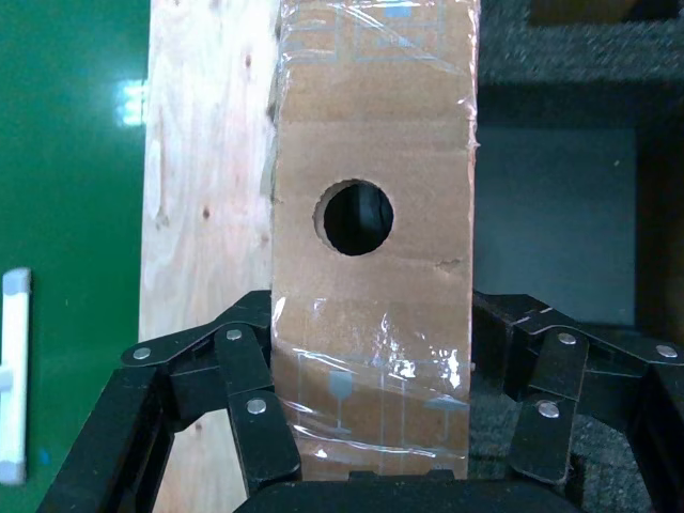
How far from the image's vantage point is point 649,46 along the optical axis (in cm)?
29.0

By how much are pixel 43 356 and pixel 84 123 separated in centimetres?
23.3

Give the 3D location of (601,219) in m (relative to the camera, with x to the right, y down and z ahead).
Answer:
(0.214, -0.030, 0.381)

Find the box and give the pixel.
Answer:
(374, 139)

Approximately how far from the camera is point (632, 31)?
0.953ft

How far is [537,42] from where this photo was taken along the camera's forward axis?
301 mm

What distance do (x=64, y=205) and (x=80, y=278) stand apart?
7.2 cm

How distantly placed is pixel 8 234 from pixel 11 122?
0.11m

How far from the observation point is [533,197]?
0.39m

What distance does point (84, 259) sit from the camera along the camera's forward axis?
0.45 metres

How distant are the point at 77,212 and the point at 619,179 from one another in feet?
1.59

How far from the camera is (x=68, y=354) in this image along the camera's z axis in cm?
45.5

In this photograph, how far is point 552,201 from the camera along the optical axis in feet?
1.27

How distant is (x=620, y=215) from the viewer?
37.9cm

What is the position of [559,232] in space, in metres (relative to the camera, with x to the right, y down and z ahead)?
(0.182, -0.020, 0.387)
